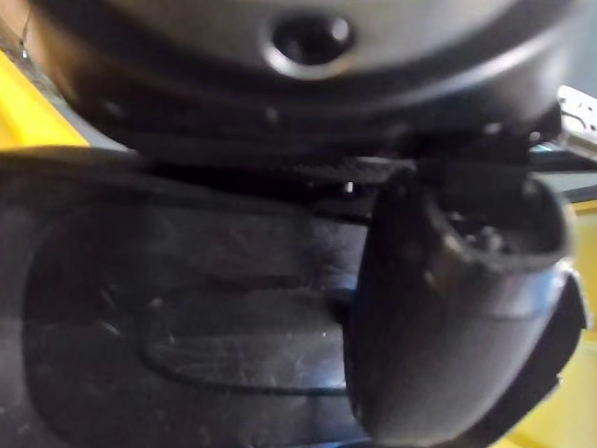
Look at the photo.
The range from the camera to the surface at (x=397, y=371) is 6.5 cm.
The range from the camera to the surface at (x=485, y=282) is 4.7 cm.
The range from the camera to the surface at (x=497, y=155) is 5.3 cm.
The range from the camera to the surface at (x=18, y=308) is 7.9 cm.
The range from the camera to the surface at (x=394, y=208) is 6.0 cm.
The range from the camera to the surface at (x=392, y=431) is 7.0 cm.
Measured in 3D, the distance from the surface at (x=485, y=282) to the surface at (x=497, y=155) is 2.4 cm.
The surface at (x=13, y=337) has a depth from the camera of 7.8 cm.
